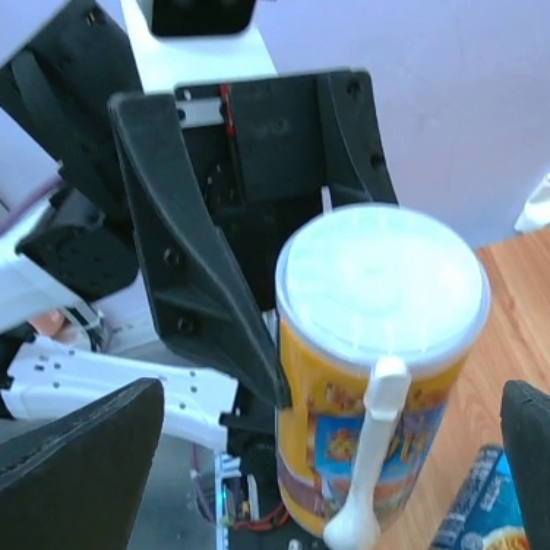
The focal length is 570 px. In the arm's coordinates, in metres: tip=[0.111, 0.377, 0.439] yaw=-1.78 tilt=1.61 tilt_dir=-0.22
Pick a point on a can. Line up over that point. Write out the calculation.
Can: pixel (480, 522)
Going straight down, the gripper lands: below the image
Gap right in the image ≈ 0.041 m
Gap up in the image ≈ 0.101 m
Image right, in the arm's axes = (cos(yaw), sin(yaw)) = (cos(-1.78), sin(-1.78)) = (-0.208, -0.978)
Image up, in the arm's axes = (-sin(yaw), cos(yaw)) = (0.978, -0.208)
Move = gap right × image right + gap up × image up = 0.041 × (-0.208, -0.978) + 0.101 × (0.978, -0.208) = (0.090, -0.061) m
New position = tip + move = (0.111, 0.377) + (0.090, -0.061) = (0.201, 0.316) m
Length of the move = √(0.090² + (-0.061)²) = 0.109 m
Lined up already (within 0.02 m)? 0.109 ≥ 0.02, so no
